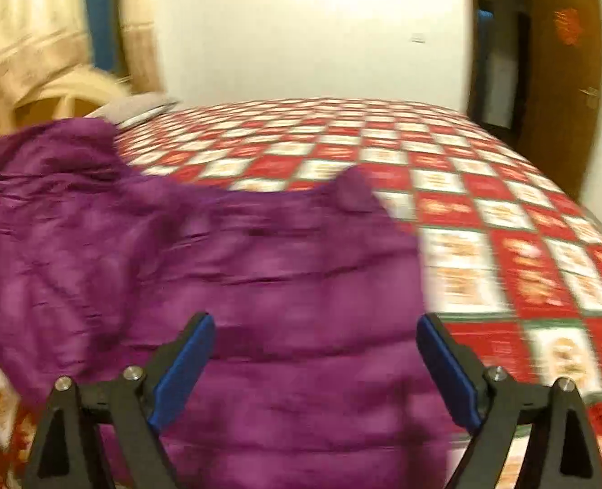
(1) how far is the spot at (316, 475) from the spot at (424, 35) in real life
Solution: 94.3 in
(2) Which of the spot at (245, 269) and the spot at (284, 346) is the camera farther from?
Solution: The spot at (245, 269)
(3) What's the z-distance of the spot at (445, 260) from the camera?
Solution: 10.4 in
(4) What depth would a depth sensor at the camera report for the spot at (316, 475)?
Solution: 4.5 in
